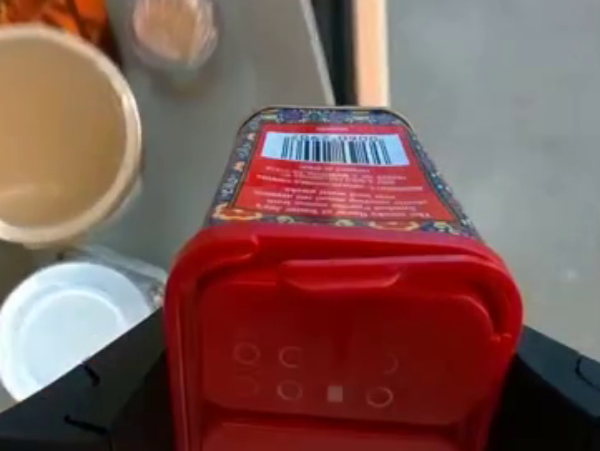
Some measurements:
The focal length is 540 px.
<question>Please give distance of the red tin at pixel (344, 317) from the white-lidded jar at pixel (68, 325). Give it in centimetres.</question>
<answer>10.9</answer>
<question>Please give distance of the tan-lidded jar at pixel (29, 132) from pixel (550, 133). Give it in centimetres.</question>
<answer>135.1</answer>
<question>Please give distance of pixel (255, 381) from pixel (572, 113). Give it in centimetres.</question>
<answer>143.6</answer>
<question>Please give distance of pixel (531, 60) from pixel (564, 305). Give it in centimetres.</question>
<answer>58.4</answer>
